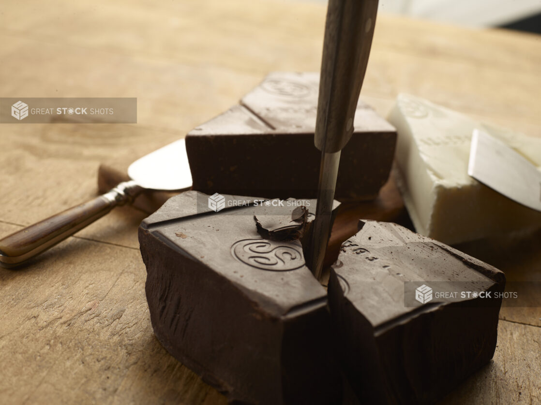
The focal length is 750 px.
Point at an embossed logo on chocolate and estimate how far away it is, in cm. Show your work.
Location: (268, 254)
Endpoints: (231, 249), (304, 260)
Apparent span = sqrt((304 - 231)^2 + (260 - 249)^2) = 74 px
Actual span: about 4.0 cm
Depth = focal length * actual span / apparent span = 750 * 4.0 / 74 = 40.5 cm
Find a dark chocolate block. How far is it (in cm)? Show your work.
Location: (287, 145)
Endpoints: (186, 143), (394, 148)
Apparent span = sqrt((394 - 186)^2 + (148 - 143)^2) = 208 px
Actual span: about 14.7 cm
Depth = focal length * actual span / apparent span = 750 * 14.7 / 208 = 53.0 cm
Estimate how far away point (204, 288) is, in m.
0.401
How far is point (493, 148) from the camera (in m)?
0.559
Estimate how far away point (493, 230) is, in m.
0.535
